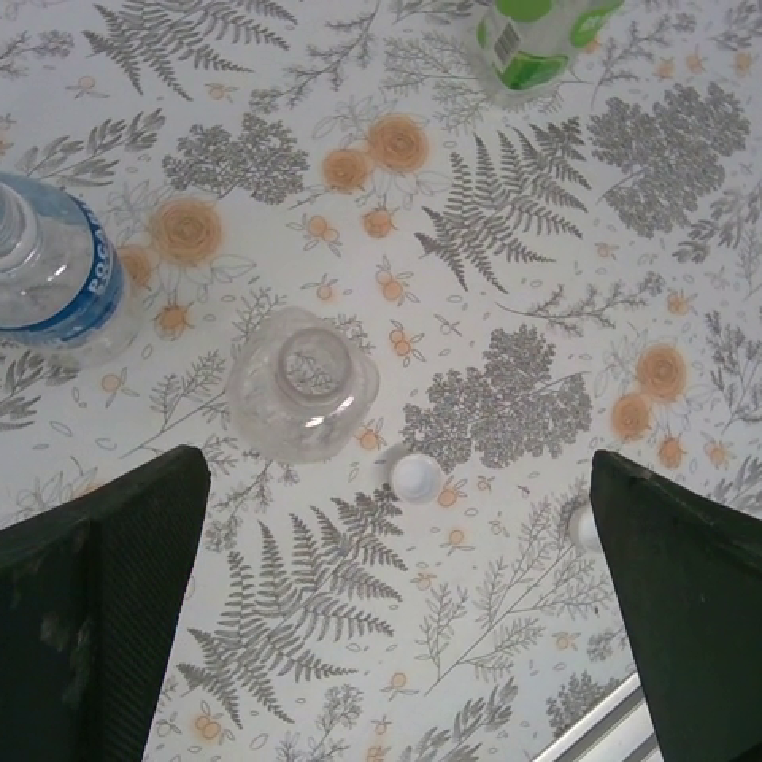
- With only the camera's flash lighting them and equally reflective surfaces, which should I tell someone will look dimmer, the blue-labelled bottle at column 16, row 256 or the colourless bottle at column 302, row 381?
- The colourless bottle.
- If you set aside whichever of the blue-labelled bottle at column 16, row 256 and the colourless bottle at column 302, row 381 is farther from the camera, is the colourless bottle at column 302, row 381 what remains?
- No.
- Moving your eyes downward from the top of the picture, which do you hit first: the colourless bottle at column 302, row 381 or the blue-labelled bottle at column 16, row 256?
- The blue-labelled bottle.
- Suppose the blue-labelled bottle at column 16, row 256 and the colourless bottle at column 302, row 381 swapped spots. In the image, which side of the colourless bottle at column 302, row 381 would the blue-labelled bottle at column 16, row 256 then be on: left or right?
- Right.
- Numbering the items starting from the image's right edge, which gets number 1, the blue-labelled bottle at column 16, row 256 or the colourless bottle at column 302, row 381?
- The colourless bottle.
